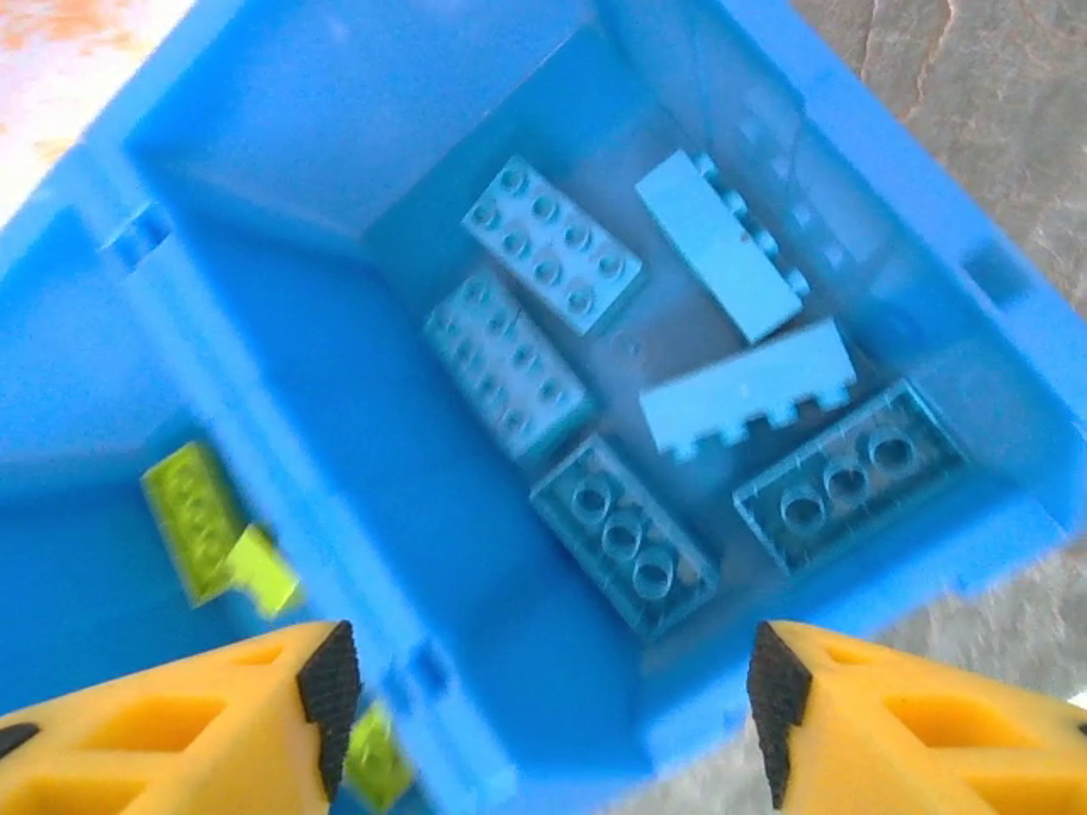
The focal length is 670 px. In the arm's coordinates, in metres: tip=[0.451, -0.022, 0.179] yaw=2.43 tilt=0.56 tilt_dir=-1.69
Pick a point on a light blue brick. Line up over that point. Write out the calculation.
Light blue brick: pixel (722, 253)
Going straight down, the gripper lands at: (692, 499)
Gap right in the image: about 0.013 m
Gap up in the image: about 0.081 m
Image right, in the arm's axes = (cos(yaw), sin(yaw)) = (cos(2.43), sin(2.43)) = (-0.757, 0.653)
Image up, in the arm's axes = (-sin(yaw), cos(yaw)) = (-0.653, -0.757)
Move = gap right * image right + gap up * image up = 0.013 * (-0.757, 0.653) + 0.081 * (-0.653, -0.757) = (-0.063, -0.053) m
Goal = tip + move = (0.451, -0.022) + (-0.063, -0.053) = (0.388, -0.075) m
Length of the move = sqrt((-0.063)^2 + (-0.053)^2) = 0.082 m
Lined up before the move (within 0.02 m)? 0.082 >= 0.02, so no
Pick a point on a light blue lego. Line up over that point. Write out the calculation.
Light blue lego: pixel (715, 399)
Going straight down, the gripper lands at: (692, 499)
Gap right in the image: about 0.011 m
Gap up in the image: about 0.036 m
Image right, in the arm's axes = (cos(yaw), sin(yaw)) = (cos(2.43), sin(2.43)) = (-0.757, 0.653)
Image up, in the arm's axes = (-sin(yaw), cos(yaw)) = (-0.653, -0.757)
Move = gap right * image right + gap up * image up = 0.011 * (-0.757, 0.653) + 0.036 * (-0.653, -0.757) = (-0.032, -0.020) m
Goal = tip + move = (0.451, -0.022) + (-0.032, -0.020) = (0.419, -0.042) m
Length of the move = sqrt((-0.032)^2 + (-0.020)^2) = 0.038 m
Lined up before the move (within 0.02 m)? 0.038 >= 0.02, so no
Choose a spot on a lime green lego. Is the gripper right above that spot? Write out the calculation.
Lime green lego: pixel (197, 517)
Going straight down, the gripper lands at: (692, 499)
Gap right in the image: about -0.214 m
Gap up in the image: about -0.015 m
Image right, in the arm's axes = (cos(yaw), sin(yaw)) = (cos(2.43), sin(2.43)) = (-0.757, 0.653)
Image up, in the arm's axes = (-sin(yaw), cos(yaw)) = (-0.653, -0.757)
Move = gap right * image right + gap up * image up = -0.214 * (-0.757, 0.653) + (-0.015) * (-0.653, -0.757) = (0.172, -0.128) m
Goal = tip + move = (0.451, -0.022) + (0.172, -0.128) = (0.623, -0.150) m
Length of the move = sqrt(0.172^2 + (-0.128)^2) = 0.214 m
Lined up (within 0.02 m)? 0.214 >= 0.02, so no
